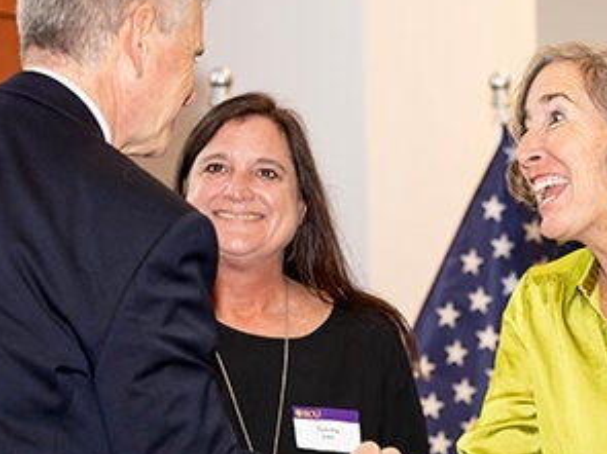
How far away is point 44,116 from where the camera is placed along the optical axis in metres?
2.59

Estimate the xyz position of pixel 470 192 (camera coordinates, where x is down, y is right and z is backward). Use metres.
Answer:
(-0.11, 0.50, -5.42)

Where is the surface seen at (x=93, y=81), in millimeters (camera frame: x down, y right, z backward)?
(-214, -308, -2673)

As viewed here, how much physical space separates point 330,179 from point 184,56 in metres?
2.41

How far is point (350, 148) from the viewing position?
512 cm

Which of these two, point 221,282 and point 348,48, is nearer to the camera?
point 221,282

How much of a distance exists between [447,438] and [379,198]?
708 millimetres

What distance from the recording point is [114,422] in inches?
96.2

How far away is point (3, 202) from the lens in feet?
8.12

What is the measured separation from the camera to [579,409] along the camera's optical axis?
3.04 metres

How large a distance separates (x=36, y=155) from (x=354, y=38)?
2.68 metres

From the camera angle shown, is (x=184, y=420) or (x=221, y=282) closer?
(x=184, y=420)

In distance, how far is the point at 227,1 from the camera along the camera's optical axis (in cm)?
535

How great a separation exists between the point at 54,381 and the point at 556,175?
1.10 metres

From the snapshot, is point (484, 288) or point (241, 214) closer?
point (241, 214)

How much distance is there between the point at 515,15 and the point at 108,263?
336cm

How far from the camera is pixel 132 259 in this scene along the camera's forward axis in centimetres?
244

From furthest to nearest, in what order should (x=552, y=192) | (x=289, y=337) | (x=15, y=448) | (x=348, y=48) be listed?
(x=348, y=48) > (x=289, y=337) > (x=552, y=192) > (x=15, y=448)

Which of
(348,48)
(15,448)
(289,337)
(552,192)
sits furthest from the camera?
(348,48)

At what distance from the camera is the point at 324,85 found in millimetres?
5173

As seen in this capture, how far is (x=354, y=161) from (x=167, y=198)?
8.59 ft

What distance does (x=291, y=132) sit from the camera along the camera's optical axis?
396 centimetres

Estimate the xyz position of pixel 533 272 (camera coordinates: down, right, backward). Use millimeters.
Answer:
(82, 419, -3266)
